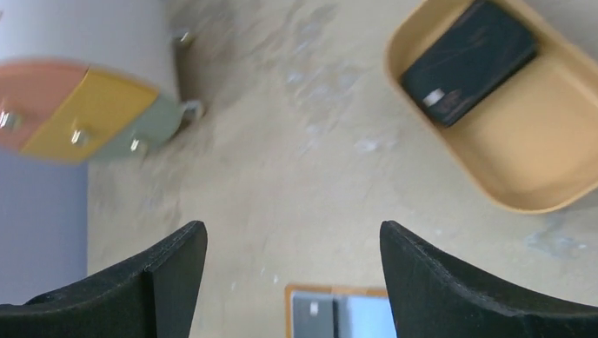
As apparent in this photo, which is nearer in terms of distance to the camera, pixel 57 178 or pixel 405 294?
pixel 405 294

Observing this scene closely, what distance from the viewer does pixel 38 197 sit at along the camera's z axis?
72.3 cm

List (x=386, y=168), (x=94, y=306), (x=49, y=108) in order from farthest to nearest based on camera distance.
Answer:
(x=49, y=108)
(x=386, y=168)
(x=94, y=306)

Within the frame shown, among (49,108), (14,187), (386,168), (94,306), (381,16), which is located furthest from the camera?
(14,187)

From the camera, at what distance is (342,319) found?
353 mm

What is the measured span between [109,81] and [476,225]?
0.384 meters

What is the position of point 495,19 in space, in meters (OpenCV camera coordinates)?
(0.148, -0.113, 0.290)

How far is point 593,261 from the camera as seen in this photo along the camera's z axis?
0.837 feet

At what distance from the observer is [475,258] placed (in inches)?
11.84

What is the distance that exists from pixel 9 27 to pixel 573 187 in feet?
1.678

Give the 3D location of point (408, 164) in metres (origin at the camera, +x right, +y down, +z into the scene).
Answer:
(0.100, -0.004, 0.346)

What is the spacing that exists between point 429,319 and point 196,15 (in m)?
0.589

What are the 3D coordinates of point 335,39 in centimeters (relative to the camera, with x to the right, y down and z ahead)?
(3.9, -13.9, 41.6)

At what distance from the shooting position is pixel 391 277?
130 mm

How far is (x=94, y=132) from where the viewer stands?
1.555 ft

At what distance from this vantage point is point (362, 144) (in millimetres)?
378

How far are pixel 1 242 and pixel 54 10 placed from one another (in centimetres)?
49.0

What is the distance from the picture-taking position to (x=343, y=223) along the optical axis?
1.243 feet

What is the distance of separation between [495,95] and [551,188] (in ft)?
0.277

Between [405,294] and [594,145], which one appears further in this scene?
[594,145]

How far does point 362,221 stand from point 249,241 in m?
0.155

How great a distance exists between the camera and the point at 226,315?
1.517 feet

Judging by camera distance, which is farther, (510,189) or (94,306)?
(510,189)
